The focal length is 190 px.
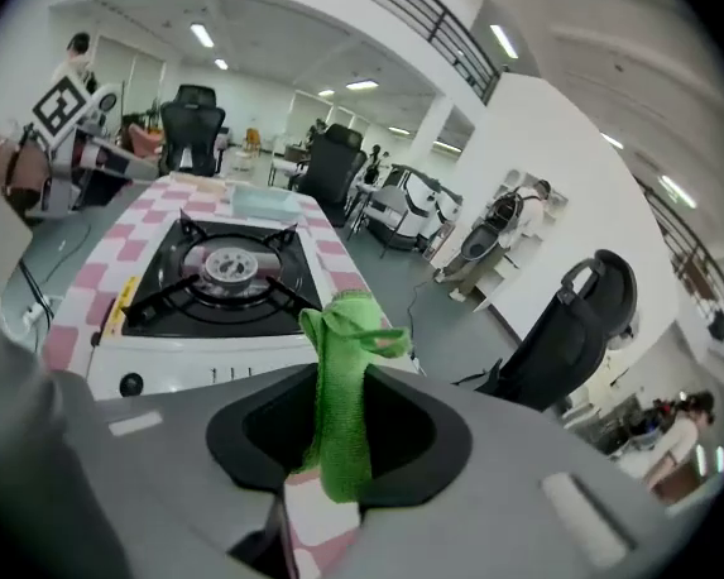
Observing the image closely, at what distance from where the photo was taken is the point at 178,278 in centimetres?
15.7

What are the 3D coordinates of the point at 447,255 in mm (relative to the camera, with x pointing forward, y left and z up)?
(2667, -1269, 478)

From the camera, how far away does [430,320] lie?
70.02 inches

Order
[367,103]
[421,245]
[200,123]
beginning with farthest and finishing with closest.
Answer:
1. [367,103]
2. [421,245]
3. [200,123]

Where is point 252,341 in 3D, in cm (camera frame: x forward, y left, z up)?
(16.0, 10.2, -5.1)

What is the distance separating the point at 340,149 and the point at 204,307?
1821 mm

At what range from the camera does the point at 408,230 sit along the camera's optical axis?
250.8 centimetres

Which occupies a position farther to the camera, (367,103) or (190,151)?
(367,103)

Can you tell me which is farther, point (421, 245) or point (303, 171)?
point (421, 245)

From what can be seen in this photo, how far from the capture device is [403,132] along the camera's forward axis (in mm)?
3845

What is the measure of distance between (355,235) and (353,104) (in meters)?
4.114

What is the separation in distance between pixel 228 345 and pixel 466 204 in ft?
11.054

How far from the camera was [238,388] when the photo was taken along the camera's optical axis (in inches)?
2.62

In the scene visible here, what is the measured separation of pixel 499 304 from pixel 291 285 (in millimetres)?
2963

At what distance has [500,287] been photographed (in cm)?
228.8

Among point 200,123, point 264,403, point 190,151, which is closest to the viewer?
point 264,403

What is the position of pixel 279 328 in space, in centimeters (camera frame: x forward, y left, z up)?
(18.5, 8.4, -4.1)

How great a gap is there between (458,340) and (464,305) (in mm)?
759

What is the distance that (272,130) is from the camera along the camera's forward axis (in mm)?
3694

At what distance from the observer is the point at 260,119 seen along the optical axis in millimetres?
3369

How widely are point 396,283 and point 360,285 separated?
1.586m

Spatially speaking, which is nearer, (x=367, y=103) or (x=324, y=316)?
(x=324, y=316)

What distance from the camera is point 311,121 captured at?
3771 mm
